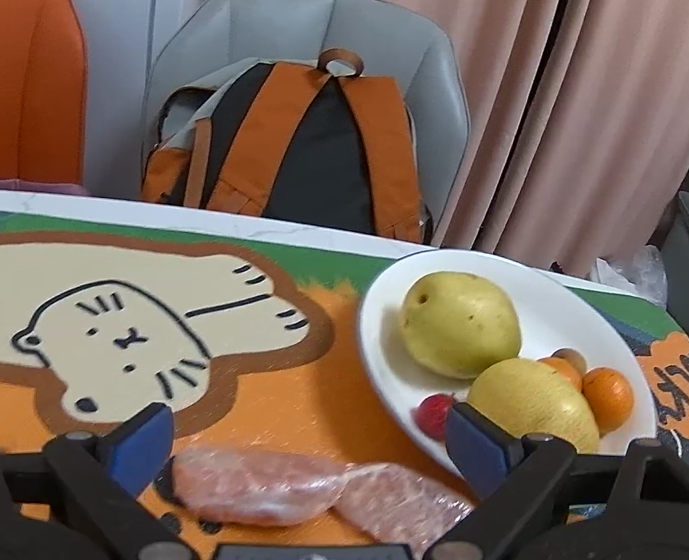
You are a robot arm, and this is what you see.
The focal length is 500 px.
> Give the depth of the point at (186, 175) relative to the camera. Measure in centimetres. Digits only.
58.4
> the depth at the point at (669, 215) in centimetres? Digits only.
176.4
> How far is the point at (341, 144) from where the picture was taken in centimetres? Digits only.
61.4
